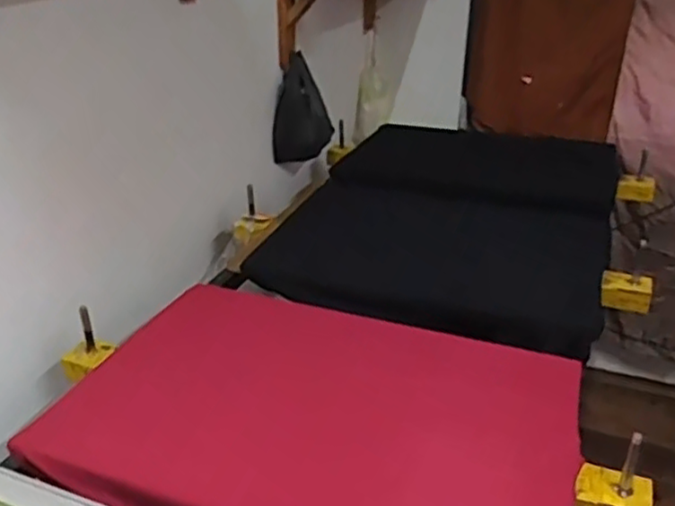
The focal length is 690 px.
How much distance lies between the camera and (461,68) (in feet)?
5.994

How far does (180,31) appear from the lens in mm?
1201

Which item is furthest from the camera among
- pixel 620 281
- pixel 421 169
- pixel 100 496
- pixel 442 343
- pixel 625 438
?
pixel 625 438

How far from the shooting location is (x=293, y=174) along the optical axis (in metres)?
1.756

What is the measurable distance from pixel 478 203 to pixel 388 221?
18.6cm

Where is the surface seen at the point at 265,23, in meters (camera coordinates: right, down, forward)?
(-0.156, -0.494, 1.479)

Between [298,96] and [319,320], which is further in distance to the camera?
[298,96]

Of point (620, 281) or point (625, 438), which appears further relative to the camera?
point (625, 438)

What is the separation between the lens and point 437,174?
1394 millimetres

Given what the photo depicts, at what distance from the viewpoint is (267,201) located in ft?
5.415

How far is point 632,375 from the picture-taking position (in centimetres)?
221.3

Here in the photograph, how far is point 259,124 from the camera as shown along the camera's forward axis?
1.518m

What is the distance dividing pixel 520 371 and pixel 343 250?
0.501 meters

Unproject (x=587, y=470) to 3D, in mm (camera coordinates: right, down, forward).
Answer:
(287, 250, 788)

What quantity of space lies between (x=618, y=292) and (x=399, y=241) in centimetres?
44.3

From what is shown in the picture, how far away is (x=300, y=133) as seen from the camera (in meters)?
1.607

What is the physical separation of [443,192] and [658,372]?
131.1 centimetres

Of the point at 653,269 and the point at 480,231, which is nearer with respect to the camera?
the point at 480,231

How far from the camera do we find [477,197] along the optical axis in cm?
137.4

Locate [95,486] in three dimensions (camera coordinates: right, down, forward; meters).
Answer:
(-0.272, 0.263, 0.772)

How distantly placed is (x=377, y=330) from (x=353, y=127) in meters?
1.110

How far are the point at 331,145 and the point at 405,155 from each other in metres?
0.285

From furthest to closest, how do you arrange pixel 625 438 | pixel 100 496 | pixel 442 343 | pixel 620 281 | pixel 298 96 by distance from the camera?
1. pixel 625 438
2. pixel 298 96
3. pixel 620 281
4. pixel 442 343
5. pixel 100 496
